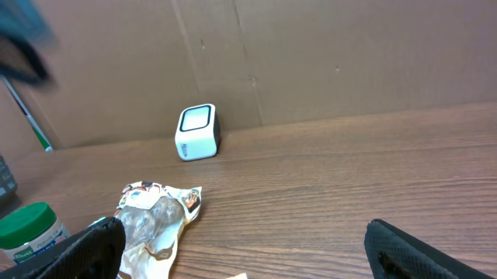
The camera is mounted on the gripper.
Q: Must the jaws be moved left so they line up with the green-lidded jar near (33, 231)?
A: yes
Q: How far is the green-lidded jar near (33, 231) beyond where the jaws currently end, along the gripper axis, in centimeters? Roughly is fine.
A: I'd say 17 centimeters.
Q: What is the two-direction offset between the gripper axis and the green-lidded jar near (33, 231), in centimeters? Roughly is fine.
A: You'd move 28 centimeters left and 18 centimeters down.
